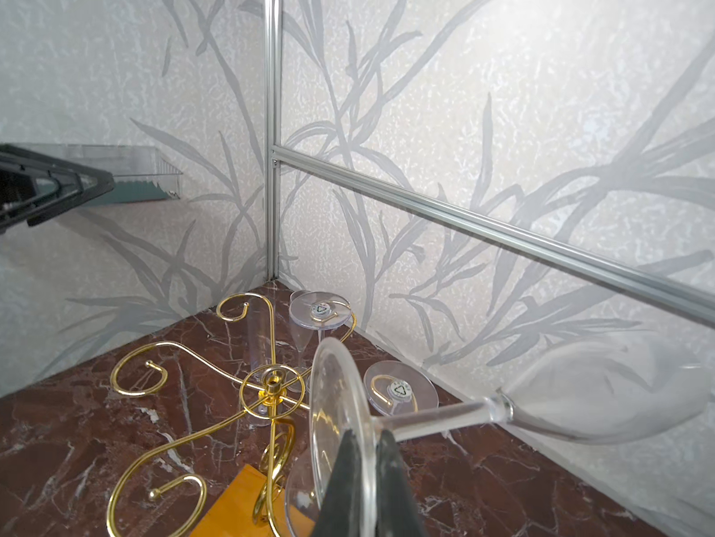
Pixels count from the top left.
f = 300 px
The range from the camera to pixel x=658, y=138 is 42.5 centimeters.
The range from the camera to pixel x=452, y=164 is 61.3 centimeters.
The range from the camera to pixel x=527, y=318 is 60.8 centimeters.
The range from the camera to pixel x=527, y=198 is 54.9 centimeters.
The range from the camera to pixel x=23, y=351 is 62.8 centimeters.
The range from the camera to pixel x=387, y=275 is 79.4 centimeters.
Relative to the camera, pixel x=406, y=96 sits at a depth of 63.0 centimeters.
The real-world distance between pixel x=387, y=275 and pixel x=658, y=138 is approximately 54.7 centimeters.
